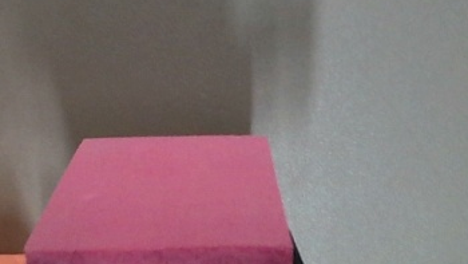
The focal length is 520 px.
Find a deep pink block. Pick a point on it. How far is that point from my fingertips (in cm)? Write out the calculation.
Where the fingertips would meet: pixel (172, 248), depth: about 16.4 cm
Deep pink block: pixel (159, 245), depth: about 10.9 cm
Forward = object depth - fingertip depth = 10.9 - 16.4 = -5.5 cm
Right of the fingertips: about 0.1 cm
Down from the fingertips: about -2.0 cm
Distance = sqrt(forward^2 + right^2 + down^2) = sqrt((-5.5)^2 + 0.1^2 + (-2.0)^2) = 5.9 cm
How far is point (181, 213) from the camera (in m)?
0.12
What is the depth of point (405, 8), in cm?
18.9
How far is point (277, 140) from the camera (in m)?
0.20
